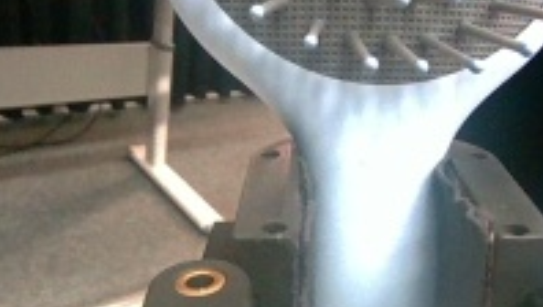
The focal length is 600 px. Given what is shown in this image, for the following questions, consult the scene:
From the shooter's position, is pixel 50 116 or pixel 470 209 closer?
pixel 470 209

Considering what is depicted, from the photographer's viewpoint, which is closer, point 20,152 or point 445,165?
point 445,165

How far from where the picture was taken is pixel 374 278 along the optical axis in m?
0.09

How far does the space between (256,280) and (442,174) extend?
0.115 feet

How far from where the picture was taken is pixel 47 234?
151.4 cm

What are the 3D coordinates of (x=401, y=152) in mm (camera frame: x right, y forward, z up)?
(20, 89, 0)

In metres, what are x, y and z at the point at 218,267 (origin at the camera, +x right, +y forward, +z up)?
(-0.006, 0.074, -0.014)

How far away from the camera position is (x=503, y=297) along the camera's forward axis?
0.07 m

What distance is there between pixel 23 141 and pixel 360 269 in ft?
6.64

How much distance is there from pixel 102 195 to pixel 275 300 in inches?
66.89

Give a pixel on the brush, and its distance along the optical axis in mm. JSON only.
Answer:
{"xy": [377, 182], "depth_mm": 90}

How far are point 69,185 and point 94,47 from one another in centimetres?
40.1

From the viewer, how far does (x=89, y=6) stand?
172.0 centimetres

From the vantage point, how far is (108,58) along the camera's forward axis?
5.496 feet

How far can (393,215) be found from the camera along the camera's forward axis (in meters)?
0.09

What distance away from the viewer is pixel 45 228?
153.7 cm

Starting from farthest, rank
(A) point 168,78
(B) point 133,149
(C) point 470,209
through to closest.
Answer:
(B) point 133,149 > (A) point 168,78 > (C) point 470,209

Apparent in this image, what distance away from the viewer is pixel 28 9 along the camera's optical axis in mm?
1624
